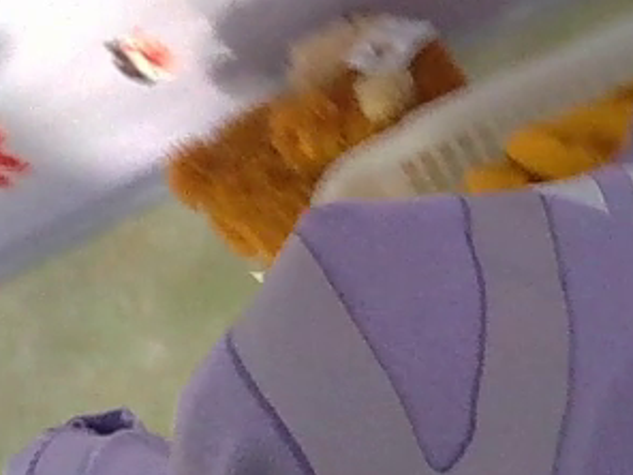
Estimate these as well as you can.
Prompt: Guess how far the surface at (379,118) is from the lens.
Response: 46.0 centimeters from the camera.

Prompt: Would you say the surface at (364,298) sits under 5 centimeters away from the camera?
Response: No

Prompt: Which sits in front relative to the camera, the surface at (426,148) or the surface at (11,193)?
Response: Looks like the surface at (426,148).

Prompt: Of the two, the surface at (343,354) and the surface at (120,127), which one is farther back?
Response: The surface at (120,127) is deeper.

